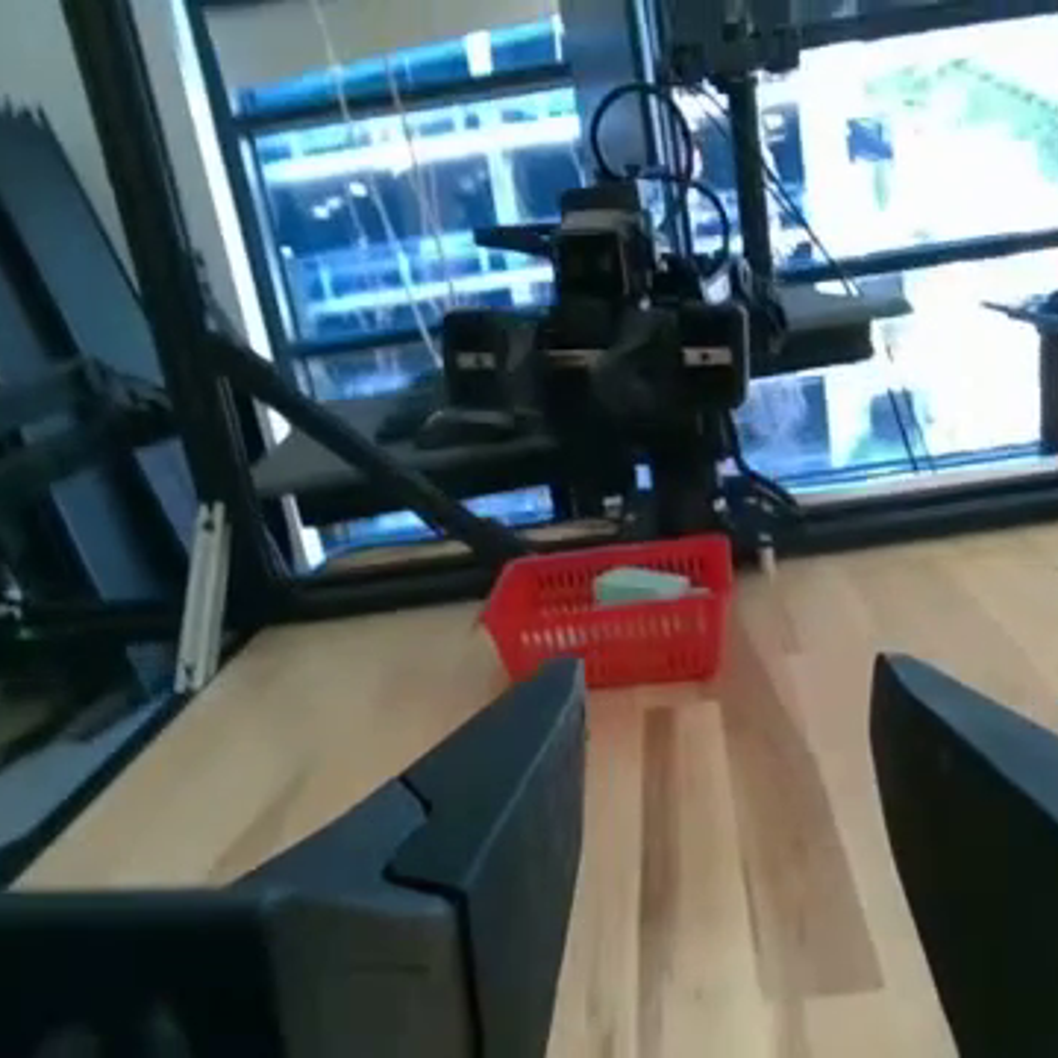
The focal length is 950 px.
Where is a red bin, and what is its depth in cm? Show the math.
Position in the image: (609, 615)
Opposite edges: (483, 624), (729, 605)
Size in the image = √((729 - 483)² + (624 - 605)²) = 247 px
True size ≈ 14.8 cm
Distance from the camera = focal length × true size / size in the image = 950 × 14.8 / 247 = 56.9 cm
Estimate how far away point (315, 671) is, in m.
0.68
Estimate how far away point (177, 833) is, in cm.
49.7
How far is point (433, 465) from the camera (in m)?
1.05
